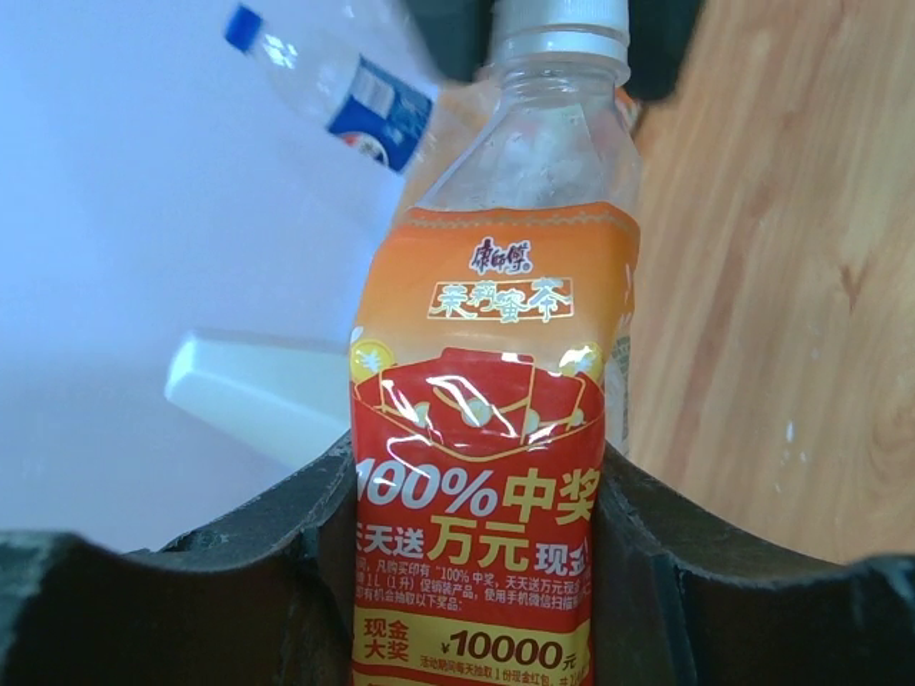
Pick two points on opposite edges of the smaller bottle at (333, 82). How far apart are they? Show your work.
Physical size ≈ 6.8 cm
Endpoints: (309, 120), (355, 49)
Size in the image = √((355 − 309)² + (120 − 49)²) = 85 px
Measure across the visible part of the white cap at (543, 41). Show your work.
Physical size ≈ 2.8 cm
Endpoints: (493, 41), (628, 41)
Size in the image = 628 − 493 = 135 px
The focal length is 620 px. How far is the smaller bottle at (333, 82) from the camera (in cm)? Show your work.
Depth = focal length × physical size / size in the image = 620 × 6.8 / 85 = 49.6 cm
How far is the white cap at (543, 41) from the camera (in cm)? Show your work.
Depth = focal length × physical size / size in the image = 620 × 2.8 / 135 = 12.9 cm
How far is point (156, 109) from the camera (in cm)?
57.4
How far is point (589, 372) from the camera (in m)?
0.094
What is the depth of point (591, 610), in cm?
10.4
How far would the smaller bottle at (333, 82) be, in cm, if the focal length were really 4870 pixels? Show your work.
Depth = focal length × physical size / size in the image = 4870 × 6.8 / 85 = 389.6 cm
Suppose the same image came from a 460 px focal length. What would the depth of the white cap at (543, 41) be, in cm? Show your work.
Depth = focal length × physical size / size in the image = 460 × 2.8 / 135 = 9.5 cm
